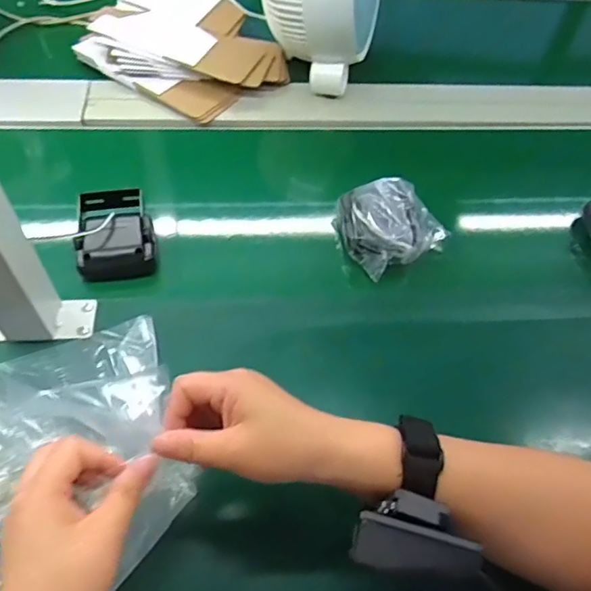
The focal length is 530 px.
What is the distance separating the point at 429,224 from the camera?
535 millimetres

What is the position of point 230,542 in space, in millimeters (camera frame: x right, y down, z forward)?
(-48, 182, 391)

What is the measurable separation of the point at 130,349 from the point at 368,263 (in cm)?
23.8

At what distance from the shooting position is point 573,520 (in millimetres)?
316

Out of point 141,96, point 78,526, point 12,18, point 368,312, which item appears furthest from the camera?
point 12,18

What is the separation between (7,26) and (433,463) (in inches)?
30.68

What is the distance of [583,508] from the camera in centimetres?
31.4

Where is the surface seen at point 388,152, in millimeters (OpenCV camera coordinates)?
(173, -266, 984)

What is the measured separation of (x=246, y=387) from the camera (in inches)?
12.94

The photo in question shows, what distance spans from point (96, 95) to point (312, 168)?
32.8cm

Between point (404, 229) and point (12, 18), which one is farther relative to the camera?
point (12, 18)

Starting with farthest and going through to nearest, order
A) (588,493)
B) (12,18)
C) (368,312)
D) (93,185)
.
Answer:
1. (93,185)
2. (12,18)
3. (368,312)
4. (588,493)

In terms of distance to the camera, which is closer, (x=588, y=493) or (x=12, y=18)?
(x=588, y=493)

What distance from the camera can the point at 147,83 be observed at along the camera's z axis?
2.133ft

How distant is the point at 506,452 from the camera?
341 mm

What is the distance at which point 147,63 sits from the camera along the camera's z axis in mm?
645

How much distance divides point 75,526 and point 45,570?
0.077ft

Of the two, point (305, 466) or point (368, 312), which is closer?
point (305, 466)

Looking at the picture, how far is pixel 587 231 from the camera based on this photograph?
1.861 ft

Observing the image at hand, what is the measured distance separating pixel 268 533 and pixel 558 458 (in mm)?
206

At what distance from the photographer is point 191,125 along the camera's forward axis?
2.090 feet

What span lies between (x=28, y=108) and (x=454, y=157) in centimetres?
65.4

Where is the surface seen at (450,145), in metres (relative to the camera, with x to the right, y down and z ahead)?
(0.262, -0.254, 0.897)
